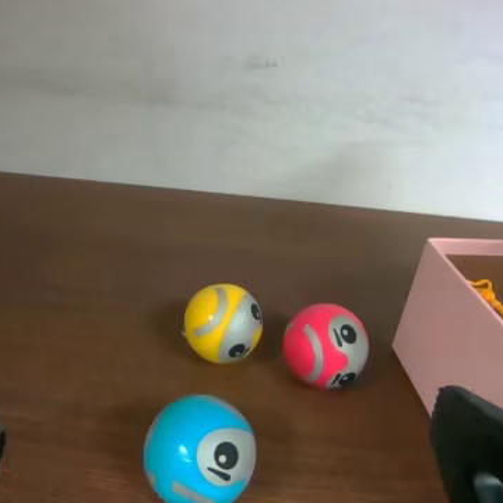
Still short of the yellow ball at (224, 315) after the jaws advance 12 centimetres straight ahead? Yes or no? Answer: Yes.
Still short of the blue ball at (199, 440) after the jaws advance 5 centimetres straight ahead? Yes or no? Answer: Yes.
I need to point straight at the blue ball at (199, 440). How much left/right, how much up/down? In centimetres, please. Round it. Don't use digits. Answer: Left by one centimetre, down by eleven centimetres.
